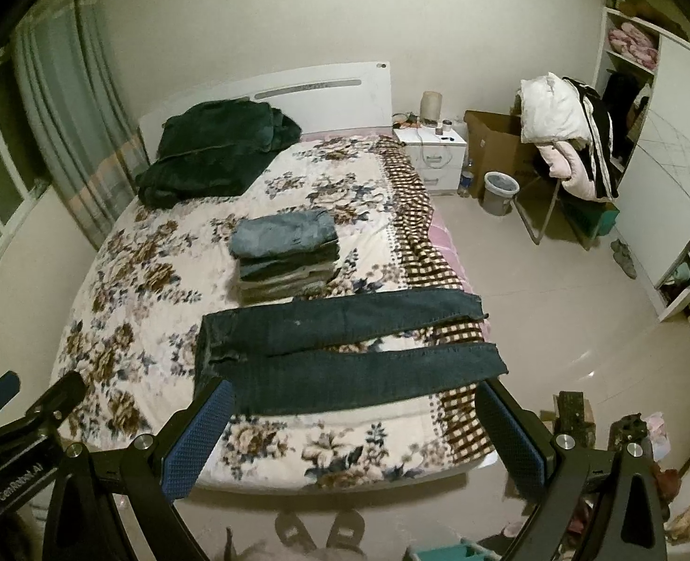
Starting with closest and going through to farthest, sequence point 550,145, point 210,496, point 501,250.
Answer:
point 210,496 < point 550,145 < point 501,250

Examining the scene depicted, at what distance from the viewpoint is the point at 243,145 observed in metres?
1.42

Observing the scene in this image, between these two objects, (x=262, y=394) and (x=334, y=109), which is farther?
(x=334, y=109)

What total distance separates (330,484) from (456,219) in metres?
1.78

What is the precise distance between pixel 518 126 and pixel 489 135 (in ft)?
2.11

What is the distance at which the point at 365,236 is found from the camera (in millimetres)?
1053

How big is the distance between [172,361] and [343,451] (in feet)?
1.96

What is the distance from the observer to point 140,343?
2.700 feet

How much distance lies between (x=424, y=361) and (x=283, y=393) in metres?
0.39

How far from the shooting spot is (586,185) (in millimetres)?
1199

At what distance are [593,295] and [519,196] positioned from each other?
3.181ft

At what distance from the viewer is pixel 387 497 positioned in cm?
86.6

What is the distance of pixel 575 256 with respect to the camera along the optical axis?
1.61m

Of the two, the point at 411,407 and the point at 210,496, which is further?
the point at 210,496

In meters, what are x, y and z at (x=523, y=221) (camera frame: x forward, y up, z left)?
(1.840, 0.458, -1.332)

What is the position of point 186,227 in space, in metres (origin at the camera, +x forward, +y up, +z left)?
(1.200, 0.257, 0.746)

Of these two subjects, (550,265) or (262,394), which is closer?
(262,394)

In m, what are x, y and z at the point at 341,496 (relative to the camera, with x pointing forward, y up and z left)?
(0.880, -0.821, 0.020)

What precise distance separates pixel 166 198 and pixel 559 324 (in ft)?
7.53

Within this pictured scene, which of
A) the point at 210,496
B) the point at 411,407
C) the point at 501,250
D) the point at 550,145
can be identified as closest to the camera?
the point at 411,407

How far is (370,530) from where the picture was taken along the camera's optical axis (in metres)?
0.78

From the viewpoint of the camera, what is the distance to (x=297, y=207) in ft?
4.00

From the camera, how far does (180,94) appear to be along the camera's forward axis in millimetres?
1468
